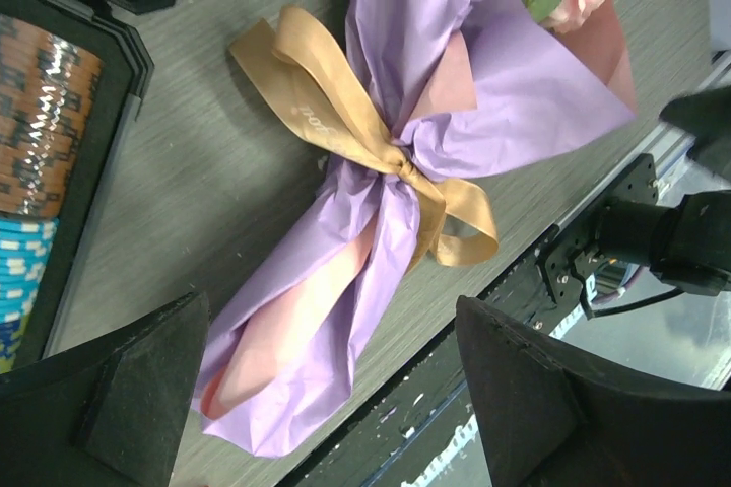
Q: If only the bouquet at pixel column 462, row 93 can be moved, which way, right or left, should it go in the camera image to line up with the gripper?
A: Left.
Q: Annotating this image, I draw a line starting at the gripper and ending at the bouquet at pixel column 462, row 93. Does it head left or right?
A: Right.
